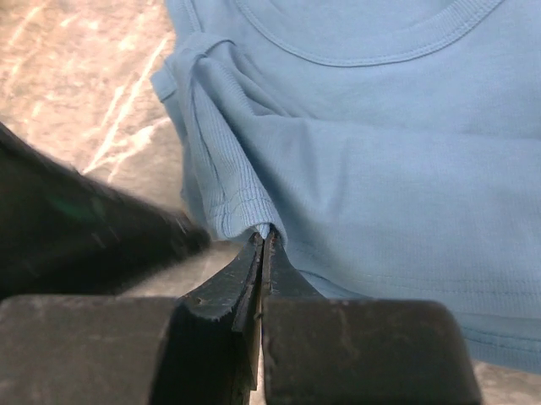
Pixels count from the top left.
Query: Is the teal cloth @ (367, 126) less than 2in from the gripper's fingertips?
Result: No
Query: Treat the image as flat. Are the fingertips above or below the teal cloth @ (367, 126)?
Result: Below
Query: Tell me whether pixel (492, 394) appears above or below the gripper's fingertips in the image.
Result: Below
